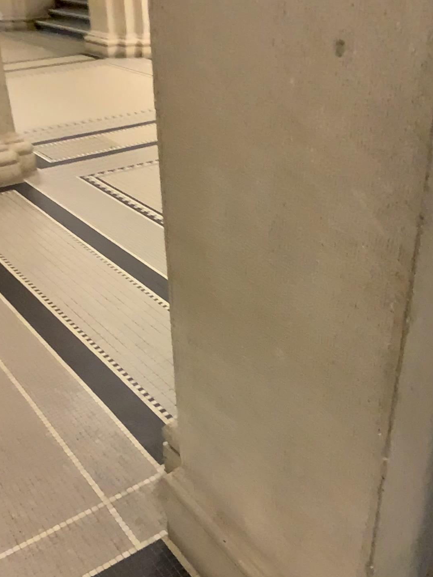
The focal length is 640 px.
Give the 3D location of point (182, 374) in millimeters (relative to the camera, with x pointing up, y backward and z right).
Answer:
(-199, -1483, -80)

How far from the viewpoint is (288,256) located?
1037 mm

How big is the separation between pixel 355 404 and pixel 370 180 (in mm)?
363

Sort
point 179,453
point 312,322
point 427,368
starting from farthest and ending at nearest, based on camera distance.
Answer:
point 179,453 → point 312,322 → point 427,368

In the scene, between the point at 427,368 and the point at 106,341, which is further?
the point at 106,341

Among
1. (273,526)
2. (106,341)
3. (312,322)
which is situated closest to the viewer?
(312,322)

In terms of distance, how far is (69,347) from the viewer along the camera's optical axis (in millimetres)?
2715

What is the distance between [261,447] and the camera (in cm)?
130

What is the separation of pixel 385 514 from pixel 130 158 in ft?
13.1

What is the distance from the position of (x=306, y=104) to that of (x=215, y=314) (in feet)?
1.65

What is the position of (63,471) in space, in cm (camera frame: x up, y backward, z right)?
(-59, -205, -49)

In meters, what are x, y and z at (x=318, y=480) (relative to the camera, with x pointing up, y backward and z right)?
(-0.35, -1.17, 0.19)

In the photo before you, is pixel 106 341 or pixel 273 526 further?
pixel 106 341

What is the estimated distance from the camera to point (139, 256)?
3.50m

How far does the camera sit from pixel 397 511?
1.11 metres

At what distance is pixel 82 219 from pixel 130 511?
237cm

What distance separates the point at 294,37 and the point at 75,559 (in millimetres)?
1481

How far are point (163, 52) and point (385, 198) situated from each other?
533 millimetres

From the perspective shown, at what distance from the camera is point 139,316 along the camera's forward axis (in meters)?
2.89

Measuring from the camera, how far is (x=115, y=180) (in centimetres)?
445

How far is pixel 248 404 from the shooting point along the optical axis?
4.21 feet

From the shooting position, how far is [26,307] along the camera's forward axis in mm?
3012

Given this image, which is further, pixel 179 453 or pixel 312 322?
pixel 179 453
